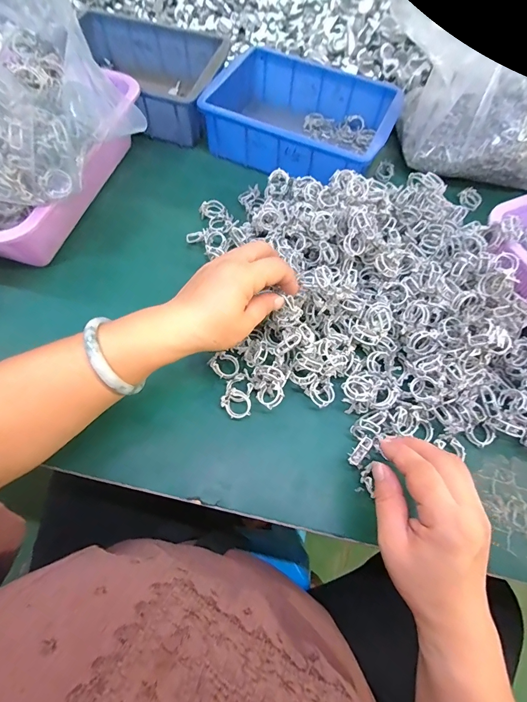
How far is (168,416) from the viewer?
34.3cm

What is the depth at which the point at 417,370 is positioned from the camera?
12.93 inches

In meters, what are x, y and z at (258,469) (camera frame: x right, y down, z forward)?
(-0.004, 0.110, 0.318)

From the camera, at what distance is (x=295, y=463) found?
0.322 m

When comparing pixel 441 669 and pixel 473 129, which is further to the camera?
pixel 473 129

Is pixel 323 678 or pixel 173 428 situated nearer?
pixel 323 678

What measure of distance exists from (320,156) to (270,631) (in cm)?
49.0

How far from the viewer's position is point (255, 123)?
44.4 centimetres

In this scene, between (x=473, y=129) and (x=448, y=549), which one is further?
(x=473, y=129)

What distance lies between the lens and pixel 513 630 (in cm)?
42.7

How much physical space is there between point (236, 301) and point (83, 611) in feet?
0.694

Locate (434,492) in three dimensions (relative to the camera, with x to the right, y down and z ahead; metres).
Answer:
(0.111, 0.092, 0.223)

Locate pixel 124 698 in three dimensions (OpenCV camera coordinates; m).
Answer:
(-0.061, 0.153, 0.150)

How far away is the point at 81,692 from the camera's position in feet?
0.481

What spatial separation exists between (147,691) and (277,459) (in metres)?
0.187

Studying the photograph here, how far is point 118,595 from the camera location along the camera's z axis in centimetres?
19.1

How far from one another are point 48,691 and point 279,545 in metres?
0.533

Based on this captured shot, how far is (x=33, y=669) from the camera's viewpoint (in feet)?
0.487

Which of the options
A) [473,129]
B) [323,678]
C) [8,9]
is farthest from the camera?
[8,9]

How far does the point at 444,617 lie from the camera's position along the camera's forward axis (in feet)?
0.702

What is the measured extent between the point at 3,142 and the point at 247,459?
1.167 ft

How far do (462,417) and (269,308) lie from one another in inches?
8.18

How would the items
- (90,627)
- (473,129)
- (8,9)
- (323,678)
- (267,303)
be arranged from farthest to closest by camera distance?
(8,9) > (473,129) > (267,303) > (323,678) > (90,627)
